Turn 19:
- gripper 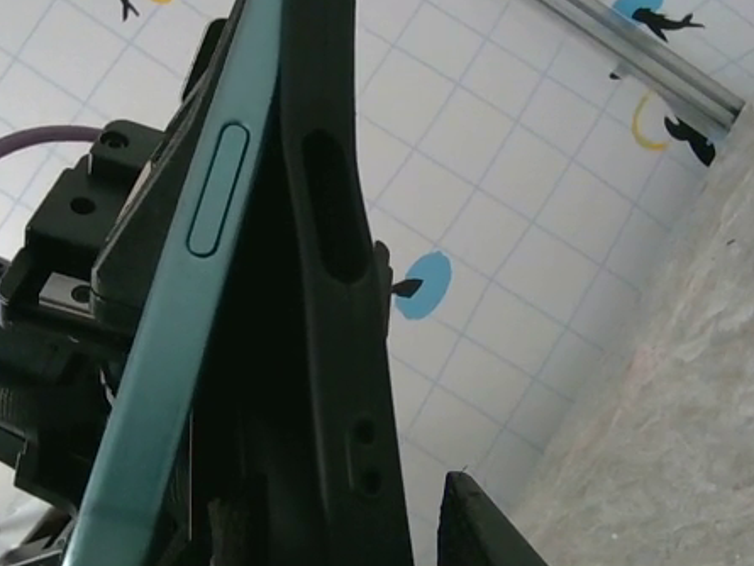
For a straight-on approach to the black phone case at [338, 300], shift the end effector 0.00 m left and 0.03 m up.
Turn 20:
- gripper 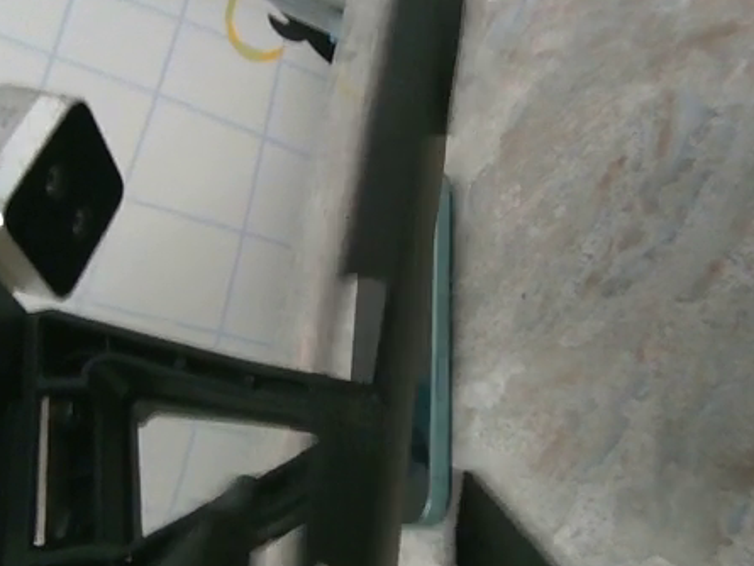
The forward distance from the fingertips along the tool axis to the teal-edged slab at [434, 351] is 0.14 m.
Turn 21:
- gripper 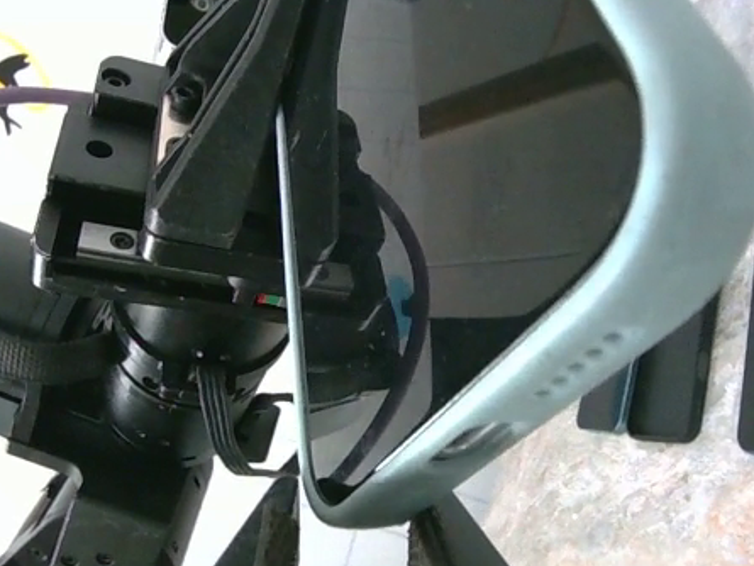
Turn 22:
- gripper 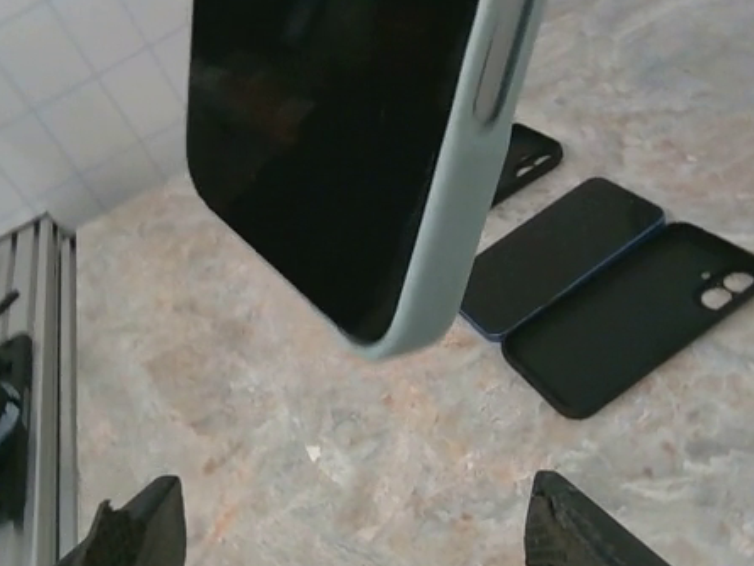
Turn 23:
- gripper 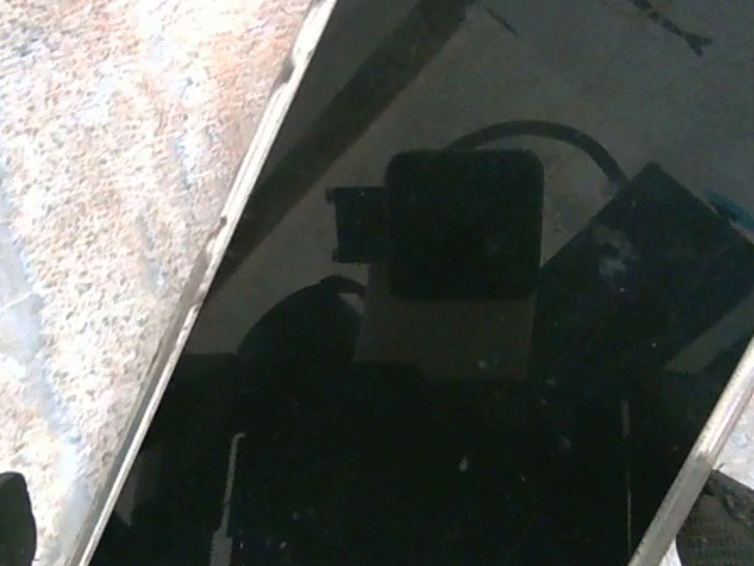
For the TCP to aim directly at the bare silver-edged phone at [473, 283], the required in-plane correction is 0.02 m right and 0.03 m up.
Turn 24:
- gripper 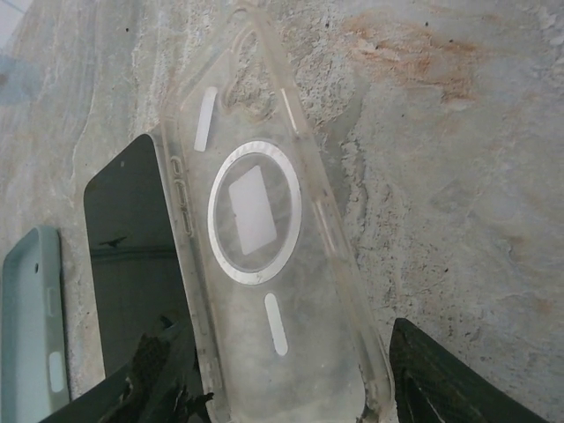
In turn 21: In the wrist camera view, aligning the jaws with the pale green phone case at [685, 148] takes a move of 0.02 m right and 0.06 m up.
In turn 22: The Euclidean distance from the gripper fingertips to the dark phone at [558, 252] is 0.38 m.
